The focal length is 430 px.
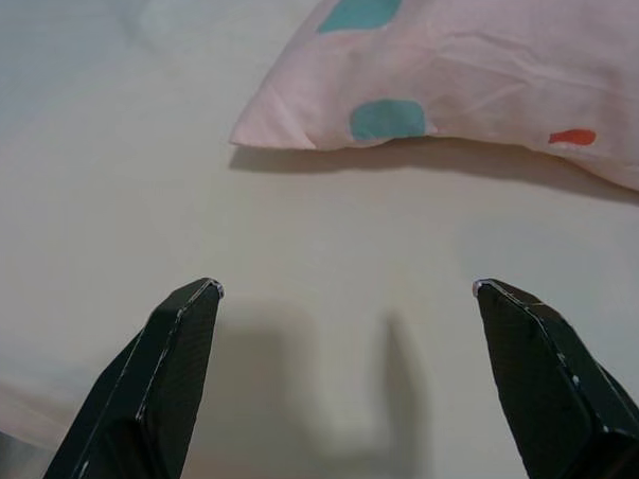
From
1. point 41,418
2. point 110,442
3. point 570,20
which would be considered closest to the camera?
point 110,442

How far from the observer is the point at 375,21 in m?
0.20

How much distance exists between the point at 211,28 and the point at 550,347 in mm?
379

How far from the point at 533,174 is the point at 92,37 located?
1.268ft

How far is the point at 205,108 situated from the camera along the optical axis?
30.6 cm

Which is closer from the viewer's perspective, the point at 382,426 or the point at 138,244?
the point at 382,426

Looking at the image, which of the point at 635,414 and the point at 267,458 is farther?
the point at 267,458

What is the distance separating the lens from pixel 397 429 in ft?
0.60

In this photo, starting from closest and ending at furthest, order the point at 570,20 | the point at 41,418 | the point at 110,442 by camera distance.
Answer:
the point at 110,442
the point at 570,20
the point at 41,418

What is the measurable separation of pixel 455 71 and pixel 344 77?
5.0cm

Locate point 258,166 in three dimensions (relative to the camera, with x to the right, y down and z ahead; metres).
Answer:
(-0.038, -0.044, 0.265)

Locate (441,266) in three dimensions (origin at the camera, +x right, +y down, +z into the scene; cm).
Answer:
(6.1, 1.4, 21.6)

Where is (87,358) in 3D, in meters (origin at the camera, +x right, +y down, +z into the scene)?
(-0.117, 0.060, 0.217)

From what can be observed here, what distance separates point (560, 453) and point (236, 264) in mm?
182

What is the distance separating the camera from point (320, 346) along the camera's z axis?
0.20 meters

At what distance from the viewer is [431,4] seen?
18.1 centimetres

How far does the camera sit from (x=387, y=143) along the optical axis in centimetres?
26.0

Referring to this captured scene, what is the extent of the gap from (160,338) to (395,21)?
0.17 meters

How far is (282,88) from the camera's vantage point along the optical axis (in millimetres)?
220

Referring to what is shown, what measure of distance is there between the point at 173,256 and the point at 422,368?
0.14 meters

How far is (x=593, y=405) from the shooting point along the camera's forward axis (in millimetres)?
68

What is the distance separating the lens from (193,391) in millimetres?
88

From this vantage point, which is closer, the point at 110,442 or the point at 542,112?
the point at 110,442
